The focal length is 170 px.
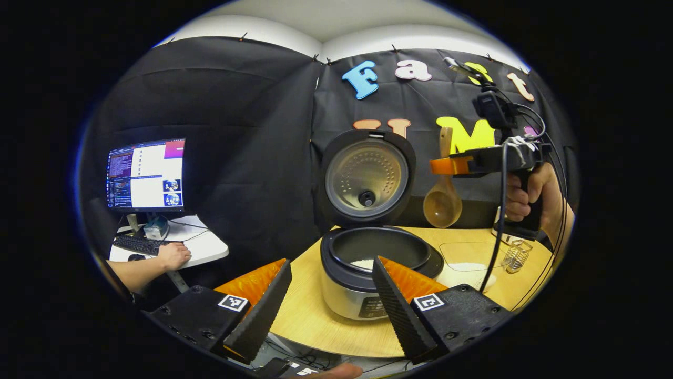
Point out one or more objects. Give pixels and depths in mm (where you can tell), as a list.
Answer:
- small wire rack (515, 257)
- table (315, 310): 260 mm
- monitor (144, 173)
- little white rice (362, 262)
- wooden spoon (442, 202)

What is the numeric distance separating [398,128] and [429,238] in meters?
0.619

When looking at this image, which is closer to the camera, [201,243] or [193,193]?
[201,243]

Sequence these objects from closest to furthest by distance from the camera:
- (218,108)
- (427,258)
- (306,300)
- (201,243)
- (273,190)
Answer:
(427,258) → (306,300) → (201,243) → (218,108) → (273,190)

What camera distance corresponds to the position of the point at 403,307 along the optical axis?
6.3 centimetres

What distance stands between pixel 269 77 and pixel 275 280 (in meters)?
1.057

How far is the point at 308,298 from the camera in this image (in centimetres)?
29.9

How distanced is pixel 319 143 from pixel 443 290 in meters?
0.970

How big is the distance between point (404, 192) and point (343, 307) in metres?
0.306

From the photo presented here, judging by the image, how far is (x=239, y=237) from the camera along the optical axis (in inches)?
29.28

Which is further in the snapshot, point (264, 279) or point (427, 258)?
point (427, 258)

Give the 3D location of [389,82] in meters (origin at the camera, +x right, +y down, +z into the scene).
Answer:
(0.319, -0.721, 0.743)

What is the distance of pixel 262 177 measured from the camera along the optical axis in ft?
2.652

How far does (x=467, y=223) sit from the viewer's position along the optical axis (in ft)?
2.112

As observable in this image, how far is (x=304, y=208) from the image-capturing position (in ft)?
3.260

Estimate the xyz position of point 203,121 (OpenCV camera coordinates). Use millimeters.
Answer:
(-594, -356, 511)

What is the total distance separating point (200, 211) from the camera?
59.8 cm

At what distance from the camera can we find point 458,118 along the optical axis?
566mm
